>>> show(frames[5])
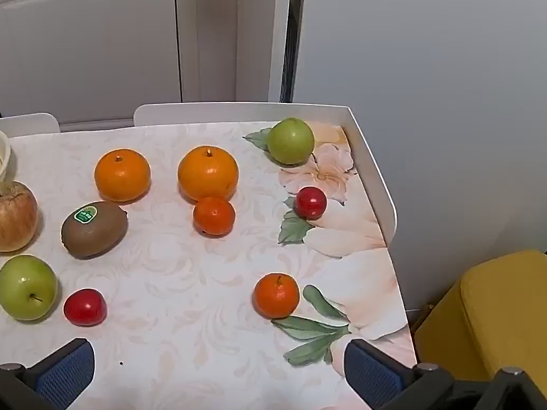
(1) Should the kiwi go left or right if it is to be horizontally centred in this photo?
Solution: Right
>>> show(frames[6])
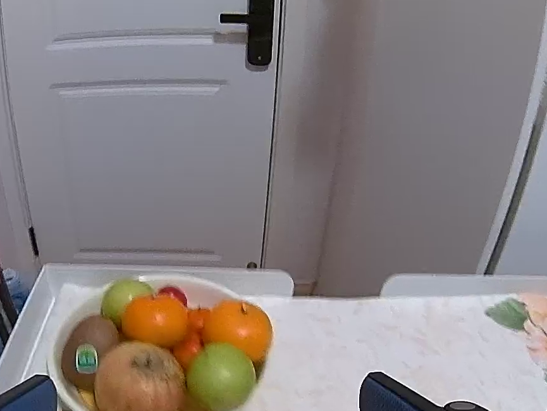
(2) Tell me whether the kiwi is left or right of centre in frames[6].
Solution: Left
